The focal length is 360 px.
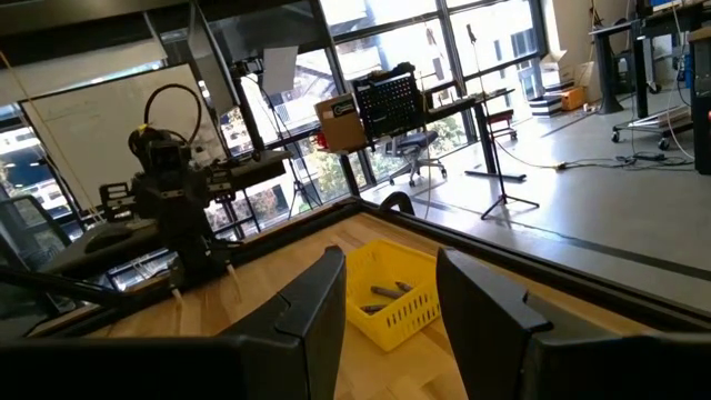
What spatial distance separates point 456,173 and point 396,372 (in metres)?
3.669

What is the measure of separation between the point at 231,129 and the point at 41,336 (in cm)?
282.9

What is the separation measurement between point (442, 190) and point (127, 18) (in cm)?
323.9

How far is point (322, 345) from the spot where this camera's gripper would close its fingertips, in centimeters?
4.4

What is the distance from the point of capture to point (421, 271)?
437 mm

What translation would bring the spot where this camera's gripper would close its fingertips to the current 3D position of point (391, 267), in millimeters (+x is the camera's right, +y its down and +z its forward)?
(29, 73, 386)

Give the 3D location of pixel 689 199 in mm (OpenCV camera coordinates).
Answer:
(1873, -5, 2046)

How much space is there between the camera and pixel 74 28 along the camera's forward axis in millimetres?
2988

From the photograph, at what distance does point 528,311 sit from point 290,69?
3661 millimetres

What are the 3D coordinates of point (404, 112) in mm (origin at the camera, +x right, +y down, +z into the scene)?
(302, -623, 2569)

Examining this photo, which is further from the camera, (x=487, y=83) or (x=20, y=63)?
(x=487, y=83)

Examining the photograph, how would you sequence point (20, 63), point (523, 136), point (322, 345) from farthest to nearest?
point (523, 136), point (20, 63), point (322, 345)

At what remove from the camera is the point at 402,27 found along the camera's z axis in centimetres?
421.9

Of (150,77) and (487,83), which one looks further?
(487,83)

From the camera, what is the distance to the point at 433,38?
14.455 feet

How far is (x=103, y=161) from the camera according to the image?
2.834 m

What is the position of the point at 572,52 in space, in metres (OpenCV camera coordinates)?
(2.909, -2.044, 4.951)

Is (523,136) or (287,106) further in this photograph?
(523,136)

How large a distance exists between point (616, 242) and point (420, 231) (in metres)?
1.762

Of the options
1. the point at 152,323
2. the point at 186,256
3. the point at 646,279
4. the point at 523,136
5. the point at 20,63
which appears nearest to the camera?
the point at 152,323

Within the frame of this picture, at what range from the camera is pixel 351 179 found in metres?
2.937

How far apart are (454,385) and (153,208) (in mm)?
459

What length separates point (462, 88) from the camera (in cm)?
464.4

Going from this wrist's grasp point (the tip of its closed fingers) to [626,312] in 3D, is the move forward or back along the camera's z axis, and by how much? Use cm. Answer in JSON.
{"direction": "forward", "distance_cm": 21.1}

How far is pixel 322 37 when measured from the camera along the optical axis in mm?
3841

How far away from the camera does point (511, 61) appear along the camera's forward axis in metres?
4.916

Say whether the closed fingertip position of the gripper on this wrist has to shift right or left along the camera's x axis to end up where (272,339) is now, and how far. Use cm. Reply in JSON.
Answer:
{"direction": "left", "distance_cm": 2.5}
